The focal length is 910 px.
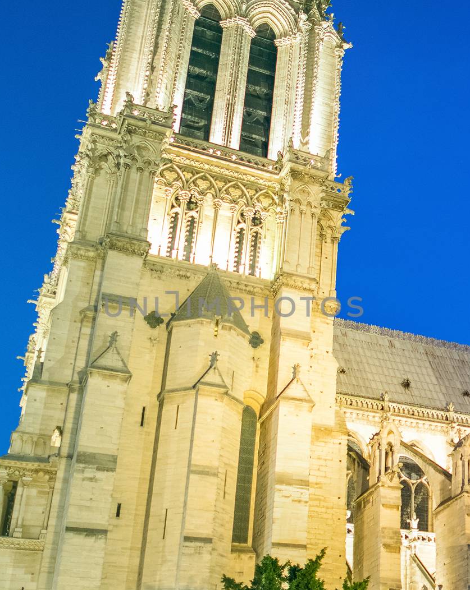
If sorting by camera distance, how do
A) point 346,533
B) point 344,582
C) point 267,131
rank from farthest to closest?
point 267,131, point 346,533, point 344,582

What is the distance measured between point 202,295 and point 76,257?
5.31 metres

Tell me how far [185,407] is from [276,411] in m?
3.56

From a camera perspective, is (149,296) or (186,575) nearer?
(186,575)

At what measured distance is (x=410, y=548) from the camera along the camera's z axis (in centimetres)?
3870

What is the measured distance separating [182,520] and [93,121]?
17.3 m

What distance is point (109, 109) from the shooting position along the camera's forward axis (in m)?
39.7

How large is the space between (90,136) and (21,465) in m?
14.2

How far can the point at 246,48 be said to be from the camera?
145 feet

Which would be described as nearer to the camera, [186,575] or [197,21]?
[186,575]

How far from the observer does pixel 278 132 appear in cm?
4277

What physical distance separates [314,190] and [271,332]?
22.2 ft

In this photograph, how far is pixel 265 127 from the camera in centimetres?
4359

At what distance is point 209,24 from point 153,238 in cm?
1316

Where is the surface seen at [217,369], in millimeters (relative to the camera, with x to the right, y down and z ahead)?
(-658, 2724, 33316)

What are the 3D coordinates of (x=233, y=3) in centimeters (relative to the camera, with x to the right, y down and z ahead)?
(-8, -1436, 4489)

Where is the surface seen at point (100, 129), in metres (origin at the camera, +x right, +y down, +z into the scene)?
(-5.66, -6.97, 38.33)

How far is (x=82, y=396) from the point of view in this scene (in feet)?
108

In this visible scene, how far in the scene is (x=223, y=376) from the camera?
33689 mm

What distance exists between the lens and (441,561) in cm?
3808

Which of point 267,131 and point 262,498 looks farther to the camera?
point 267,131

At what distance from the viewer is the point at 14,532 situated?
31.4 m

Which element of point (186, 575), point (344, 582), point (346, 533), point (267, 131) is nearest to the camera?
point (344, 582)
